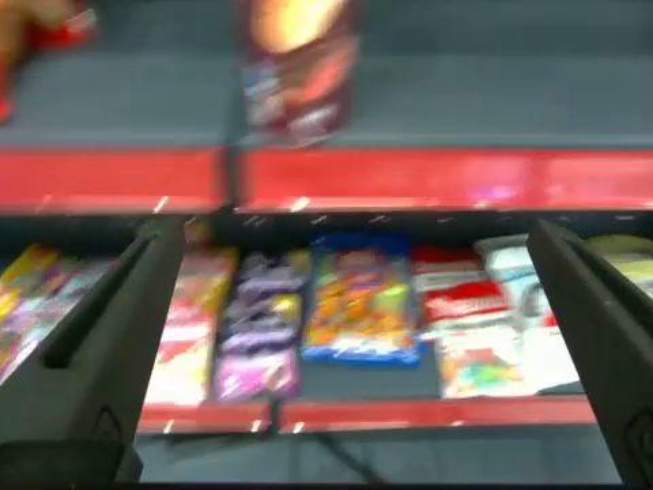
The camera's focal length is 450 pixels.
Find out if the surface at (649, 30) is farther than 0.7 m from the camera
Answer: no
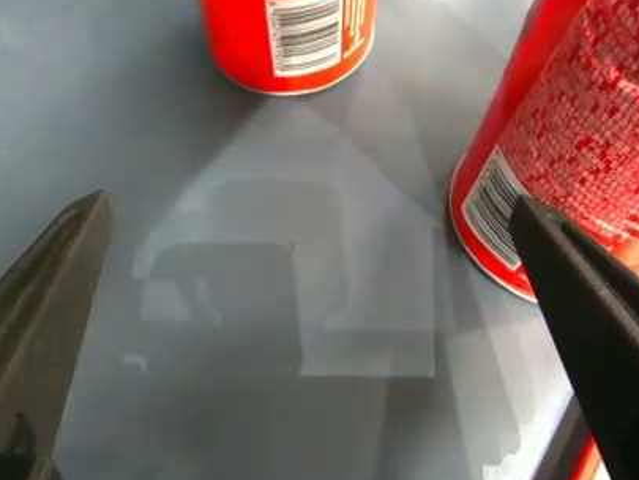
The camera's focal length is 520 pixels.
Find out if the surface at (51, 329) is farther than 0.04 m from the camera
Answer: yes
